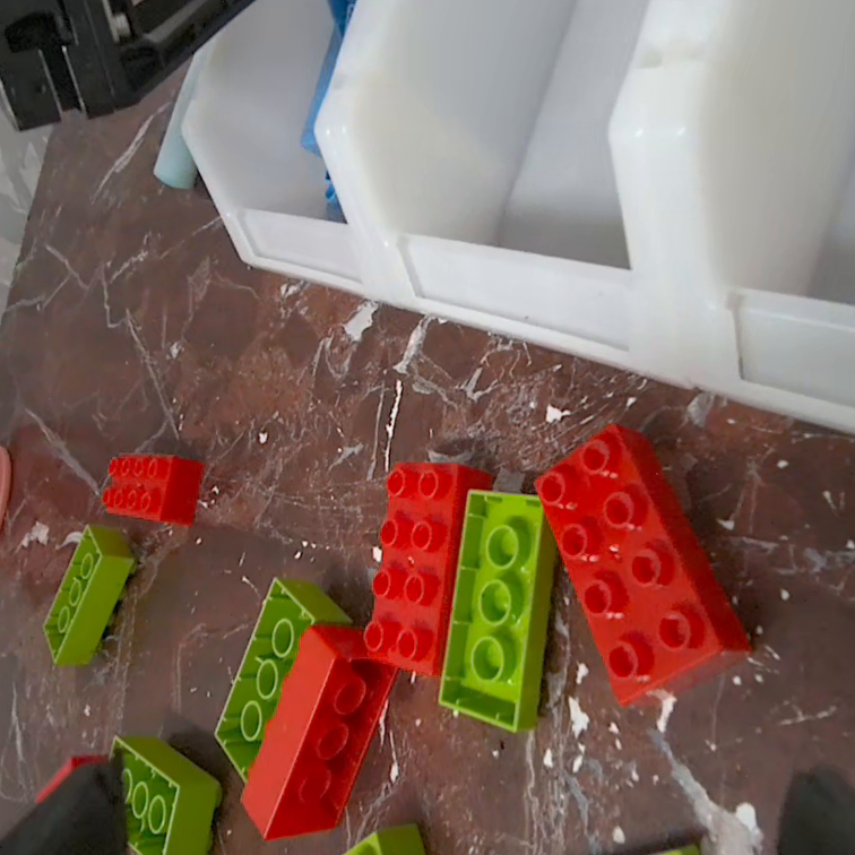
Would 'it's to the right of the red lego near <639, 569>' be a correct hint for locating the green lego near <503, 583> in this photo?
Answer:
No
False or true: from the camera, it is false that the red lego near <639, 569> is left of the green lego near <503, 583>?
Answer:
True
